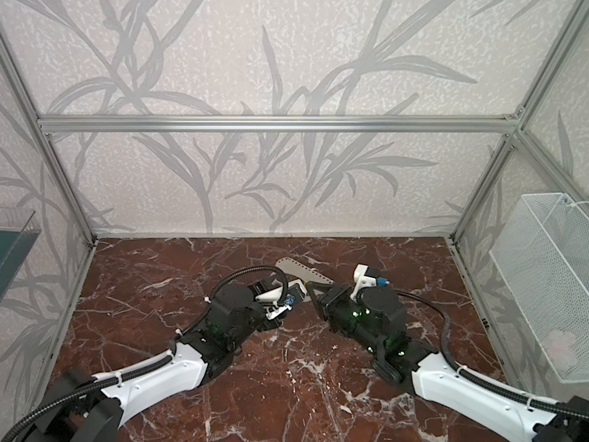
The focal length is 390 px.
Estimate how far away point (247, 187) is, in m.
1.143
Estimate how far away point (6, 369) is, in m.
0.877
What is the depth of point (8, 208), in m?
0.879
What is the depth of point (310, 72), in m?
0.894
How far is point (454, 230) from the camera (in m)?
1.267
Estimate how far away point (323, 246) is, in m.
1.214
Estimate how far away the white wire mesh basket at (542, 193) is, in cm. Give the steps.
Actual size ~ 9.6 cm
Edge pixels: (519, 194), (564, 192)
Size in pixels = sqrt((564 - 519)**2 + (194 - 192)**2) = 45 px
Distance from the camera = focal length * actual size / size in pixels = 390 * 9.6 / 45 = 83.2 cm
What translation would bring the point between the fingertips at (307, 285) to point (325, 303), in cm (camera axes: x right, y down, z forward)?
1.9, 2.9, -10.3
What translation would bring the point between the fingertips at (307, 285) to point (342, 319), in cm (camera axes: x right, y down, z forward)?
5.2, 5.9, -9.8
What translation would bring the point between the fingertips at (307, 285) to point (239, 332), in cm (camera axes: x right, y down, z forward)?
-13.7, 8.0, -11.7
